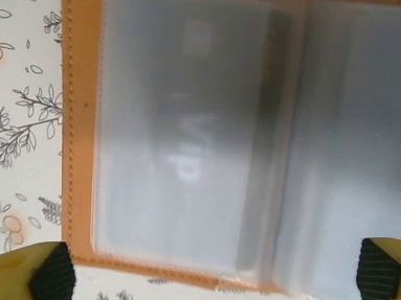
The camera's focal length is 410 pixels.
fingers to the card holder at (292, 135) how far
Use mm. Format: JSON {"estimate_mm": 46}
